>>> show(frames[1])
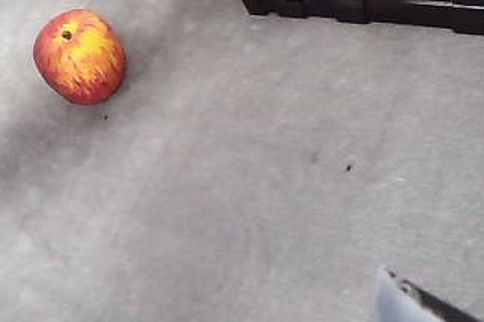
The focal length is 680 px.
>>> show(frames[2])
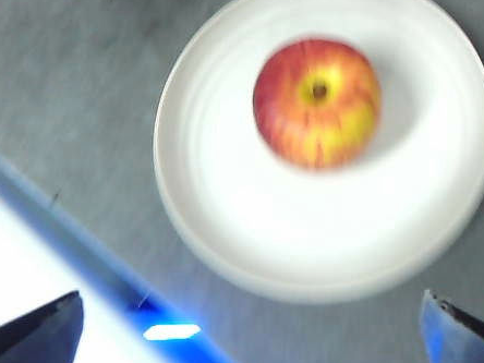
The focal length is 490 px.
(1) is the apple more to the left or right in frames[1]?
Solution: left
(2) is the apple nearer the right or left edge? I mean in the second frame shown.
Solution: right
